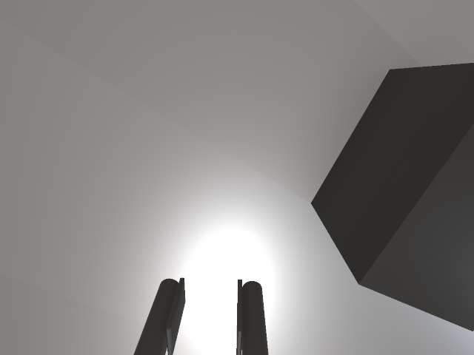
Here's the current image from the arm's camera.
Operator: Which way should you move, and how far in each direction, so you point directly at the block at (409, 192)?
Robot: right 3.0 inches and up 1.8 inches
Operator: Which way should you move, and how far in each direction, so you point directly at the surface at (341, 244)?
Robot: right 2.4 inches and up 0.4 inches
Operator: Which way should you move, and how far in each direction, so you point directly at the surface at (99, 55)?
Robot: left 2.7 inches and up 3.8 inches
